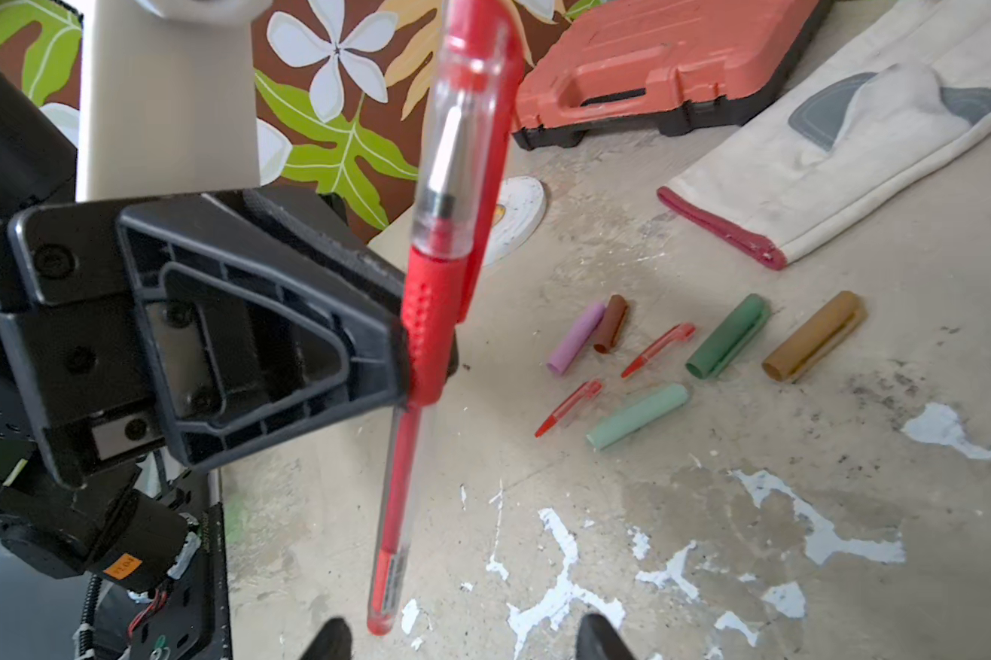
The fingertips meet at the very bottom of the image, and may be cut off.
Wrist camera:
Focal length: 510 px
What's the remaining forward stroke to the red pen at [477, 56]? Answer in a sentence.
Measured along the approach axis, the fingertips are short of the red pen at [477, 56] by 1.8 centimeters.
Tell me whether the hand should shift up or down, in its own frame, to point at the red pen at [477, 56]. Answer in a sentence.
For pointing at the red pen at [477, 56], the required vertical shift in the end effector's frame is up.
